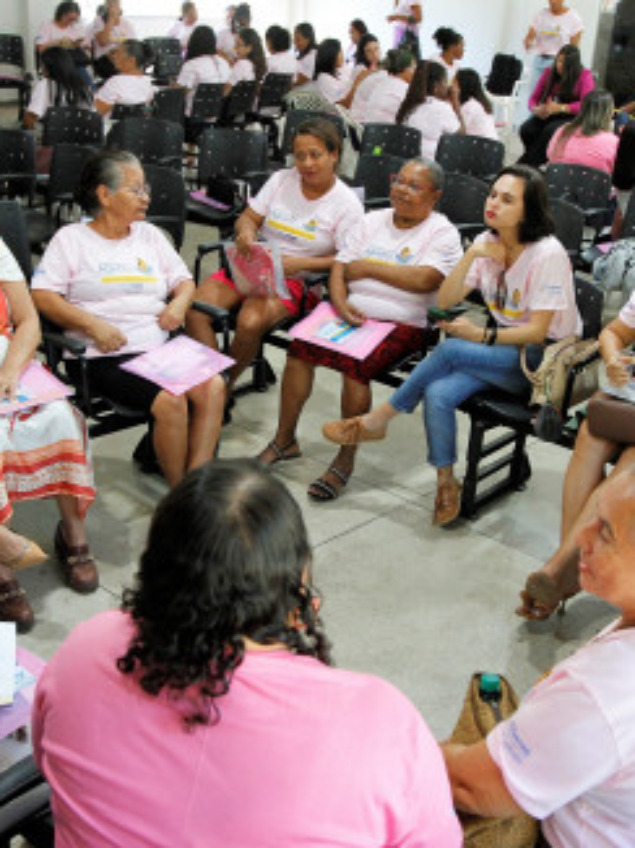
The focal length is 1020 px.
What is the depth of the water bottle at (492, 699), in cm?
185.3
